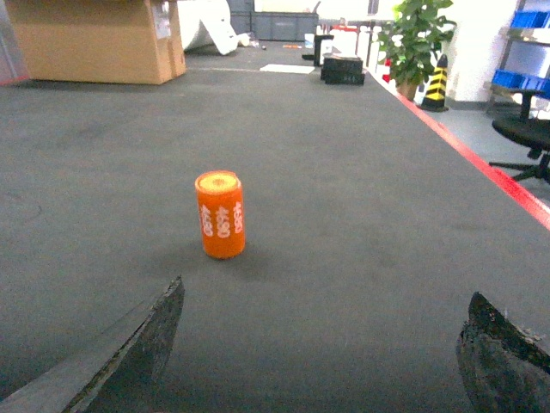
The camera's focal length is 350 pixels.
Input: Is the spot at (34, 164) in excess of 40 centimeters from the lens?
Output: Yes
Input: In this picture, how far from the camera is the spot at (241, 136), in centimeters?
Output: 71.0 centimeters
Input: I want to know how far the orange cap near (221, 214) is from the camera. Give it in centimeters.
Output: 33.2 centimeters
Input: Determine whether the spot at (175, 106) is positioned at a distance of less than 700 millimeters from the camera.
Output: No
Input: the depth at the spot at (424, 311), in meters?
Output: 0.309 meters
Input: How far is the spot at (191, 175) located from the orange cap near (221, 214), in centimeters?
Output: 23.0 centimeters
